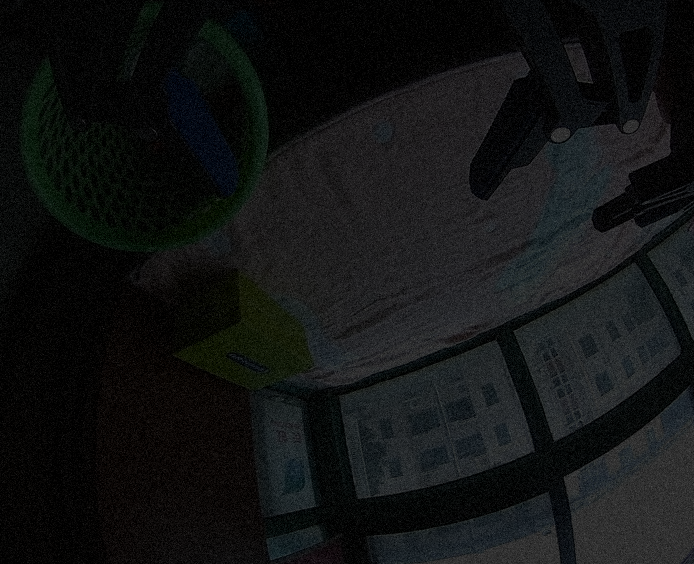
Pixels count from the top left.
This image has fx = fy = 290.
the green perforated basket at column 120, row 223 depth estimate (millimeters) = 263
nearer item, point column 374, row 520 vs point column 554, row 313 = point column 374, row 520
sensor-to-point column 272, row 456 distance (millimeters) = 901
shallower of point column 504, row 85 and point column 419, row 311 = point column 504, row 85
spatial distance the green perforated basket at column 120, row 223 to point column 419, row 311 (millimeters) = 542
